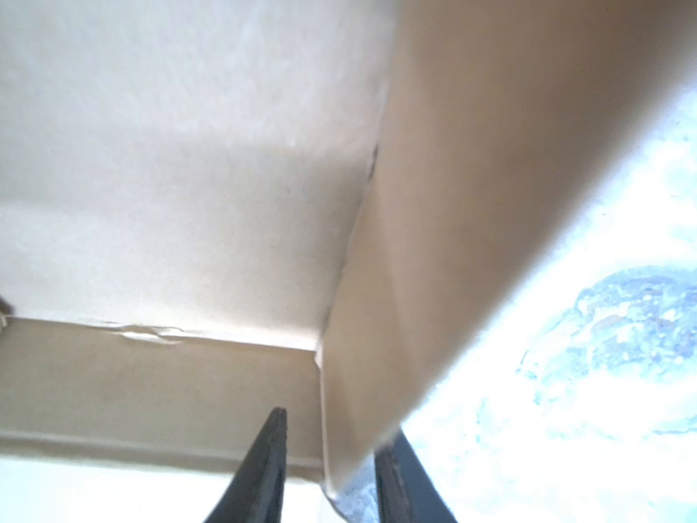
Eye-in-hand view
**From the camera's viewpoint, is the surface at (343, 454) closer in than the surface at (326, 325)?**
Yes.

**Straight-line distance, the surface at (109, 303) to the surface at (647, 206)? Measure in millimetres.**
My estimate is 235 millimeters.

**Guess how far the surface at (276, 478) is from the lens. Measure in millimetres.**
I'd estimate 74 millimeters.

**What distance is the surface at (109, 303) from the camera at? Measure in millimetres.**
I'd estimate 123 millimeters.

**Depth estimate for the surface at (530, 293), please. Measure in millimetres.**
Roughly 136 millimeters.

